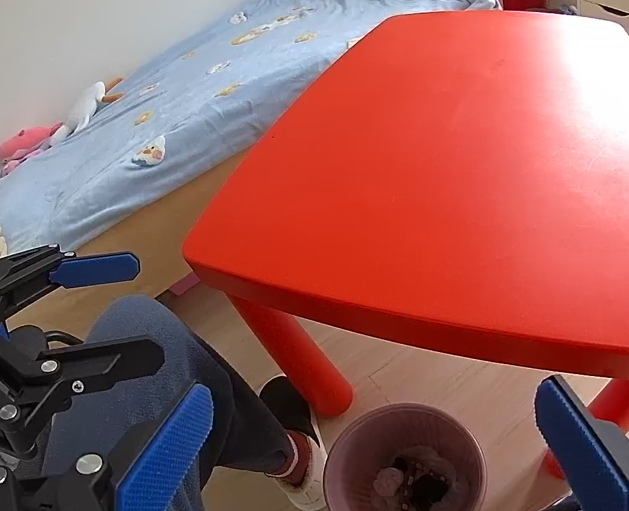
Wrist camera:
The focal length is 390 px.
Is the gap between the camera and the bed at pixel [220, 73] smaller than 2 metres? Answer: yes
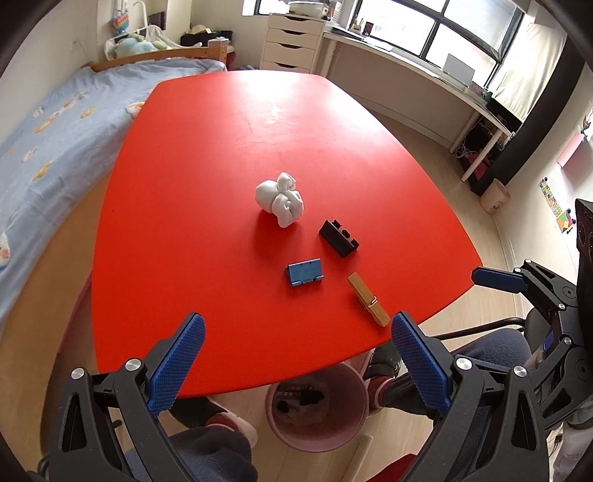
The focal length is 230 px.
Is the gap between the camera and the shiny red plastic table at pixel [229, 155] smaller than 0.2 metres? Answer: no
